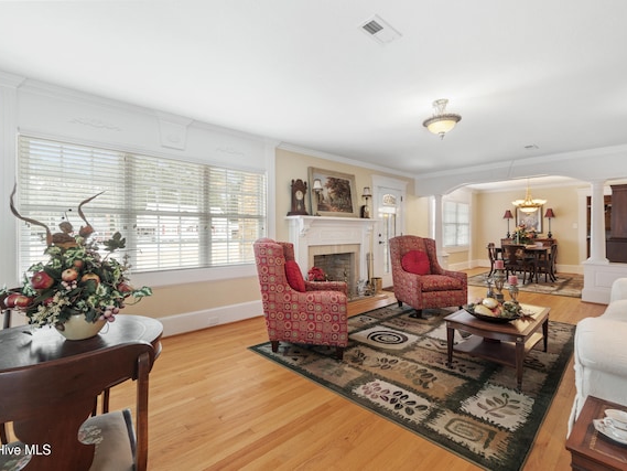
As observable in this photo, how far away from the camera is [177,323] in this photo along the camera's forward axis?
11.5ft

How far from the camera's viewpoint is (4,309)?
1.25 m

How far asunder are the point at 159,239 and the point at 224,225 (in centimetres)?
83

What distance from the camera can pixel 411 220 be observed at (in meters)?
7.09

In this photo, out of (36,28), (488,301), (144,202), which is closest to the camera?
(36,28)

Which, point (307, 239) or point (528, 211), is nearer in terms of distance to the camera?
point (307, 239)

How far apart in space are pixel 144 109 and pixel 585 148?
6.38 m

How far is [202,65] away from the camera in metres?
2.43

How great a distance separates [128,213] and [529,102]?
169 inches

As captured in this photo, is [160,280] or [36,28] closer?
[36,28]

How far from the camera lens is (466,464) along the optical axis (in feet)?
5.30

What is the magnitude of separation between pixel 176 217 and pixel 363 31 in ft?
8.86

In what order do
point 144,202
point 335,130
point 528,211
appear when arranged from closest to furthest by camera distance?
point 144,202
point 335,130
point 528,211

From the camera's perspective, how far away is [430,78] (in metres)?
2.68

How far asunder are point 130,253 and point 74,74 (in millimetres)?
1684

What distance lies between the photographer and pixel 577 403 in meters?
1.75

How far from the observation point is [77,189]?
2.87m

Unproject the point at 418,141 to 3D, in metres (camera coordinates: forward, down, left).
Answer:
(4.58, -1.38, -1.53)

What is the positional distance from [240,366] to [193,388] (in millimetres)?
467

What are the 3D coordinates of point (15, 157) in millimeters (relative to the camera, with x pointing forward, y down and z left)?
(2551, -670, 2552)

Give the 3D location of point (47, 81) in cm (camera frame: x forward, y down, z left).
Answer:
(263, -136, 234)

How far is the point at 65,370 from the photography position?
0.70 meters

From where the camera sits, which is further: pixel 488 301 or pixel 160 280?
pixel 160 280
